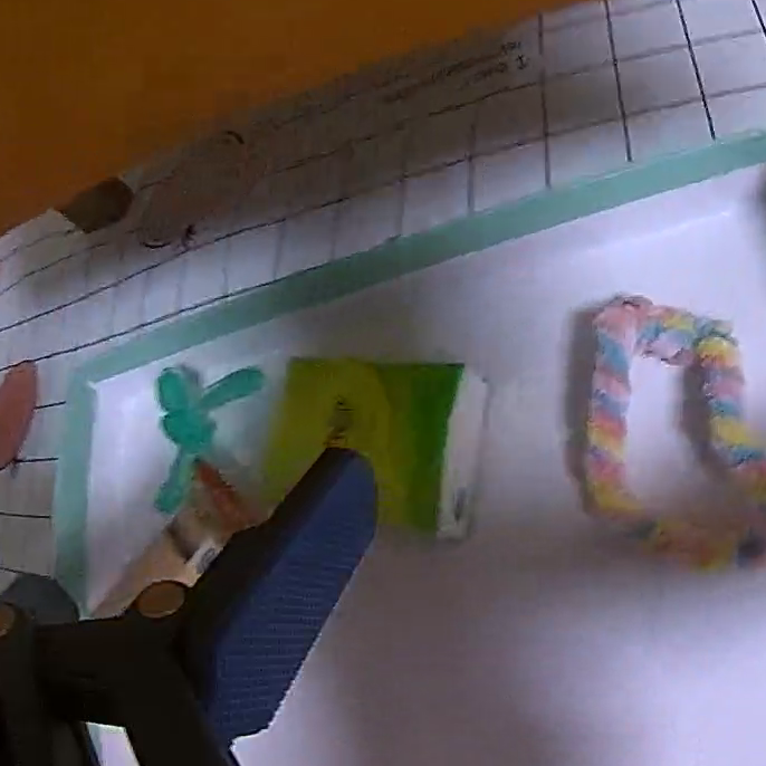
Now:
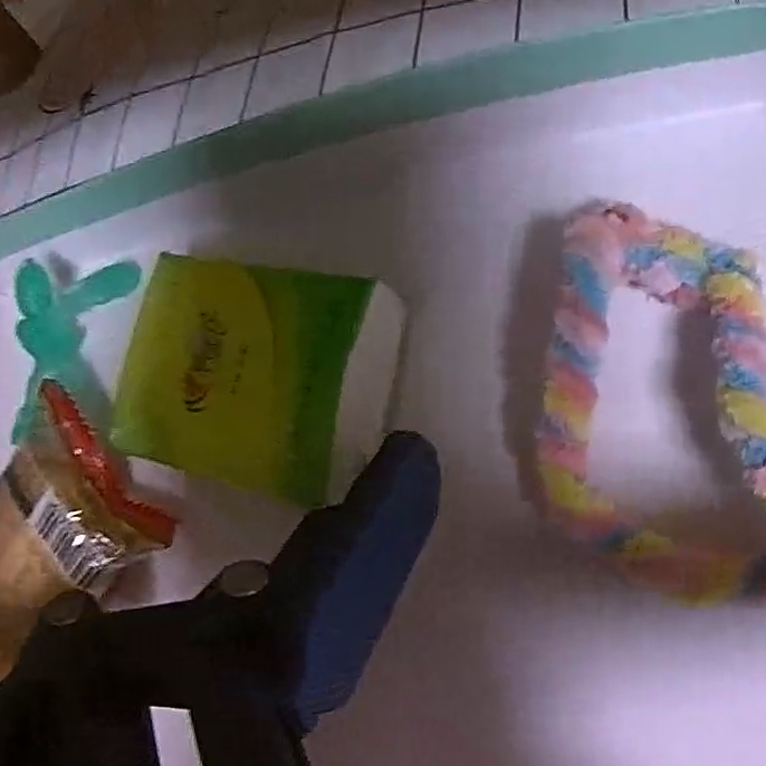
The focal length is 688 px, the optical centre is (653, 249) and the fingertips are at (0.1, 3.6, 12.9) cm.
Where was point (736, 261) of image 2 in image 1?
[717, 329]
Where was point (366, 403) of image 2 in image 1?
[462, 453]
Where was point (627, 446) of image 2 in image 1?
[651, 464]
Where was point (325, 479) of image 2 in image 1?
[437, 511]
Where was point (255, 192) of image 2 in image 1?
[355, 310]
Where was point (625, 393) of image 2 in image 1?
[647, 428]
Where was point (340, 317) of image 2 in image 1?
[440, 394]
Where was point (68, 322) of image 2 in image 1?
[202, 416]
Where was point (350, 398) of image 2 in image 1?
[451, 451]
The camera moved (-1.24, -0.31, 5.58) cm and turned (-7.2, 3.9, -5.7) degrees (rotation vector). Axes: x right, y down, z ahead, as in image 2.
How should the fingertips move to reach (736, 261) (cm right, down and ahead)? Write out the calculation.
Same point in image 1: (717, 329)
Lens distortion: small
Without the rotation = (717, 329) rotated by (7.2, -3.9, 5.7) degrees = (666, 246)
Parallax in x = 666 - 736 = -70 px
Pixels from centre = 666 - 653 = 13 px
Depth = (focal length * move right - pixels from centre * move ahead) / parallax = (688 * (-1.24) - 13 * 5.58) / (-70) = (-853.12 - 72.54) / (-70) = -925.66 / (-70) = 13.2 cm
Right of the camera = (x - centre x) * depth / focal length = (736 - 653) * 13.2 / 688 = 1.6 cm
Down from the camera = (y - centre y) * depth / focal length = (261 - 249) * 13.2 / 688 = 0.2 cm
Offset = (right, down, depth) - fingertips = (1.6, 0.2, 13.2) - (0.1, 3.6, 12.9) = (1.5, -3.4, 0.3) cm
Between the fingers? no
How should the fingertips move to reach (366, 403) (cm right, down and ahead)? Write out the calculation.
Same point in image 1: (462, 453)
Lens distortion: large, but it has little effect on this depth
Without the rotation = (462, 453) rotated by (7.2, -3.9, 5.7) degrees = (401, 343)
Parallax in y = 343 - 403 = -60 px
Pixels from centre = 343 - 249 = 94 px
Depth = (focal length * move down - pixels from centre * move ahead) / parallax = (688 * (-0.31) - 94 * 5.58) / (-60) = (-213.28 - 524.52) / (-60) = -737.8 / (-60) = 12.3 cm
Right of the camera: about -5.6 cm
Down from the camera: about 3.0 cm
Offset = (right, down, depth) - fingertips = (-5.6, 3.0, 12.3) - (0.1, 3.6, 12.9) = (-5.7, -0.6, -0.6) cm
Between the fingers? no
